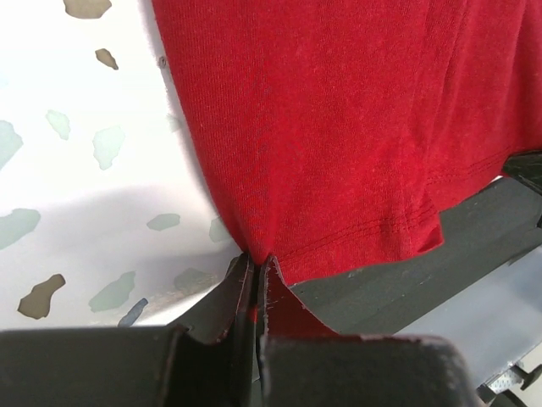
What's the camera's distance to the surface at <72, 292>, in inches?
4.5in
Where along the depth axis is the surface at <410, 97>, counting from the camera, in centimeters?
14.2cm
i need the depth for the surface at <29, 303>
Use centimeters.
10.9cm
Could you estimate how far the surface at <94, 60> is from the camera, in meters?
0.085m
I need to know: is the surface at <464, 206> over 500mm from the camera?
Nope
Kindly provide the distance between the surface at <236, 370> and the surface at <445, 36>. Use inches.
5.7in
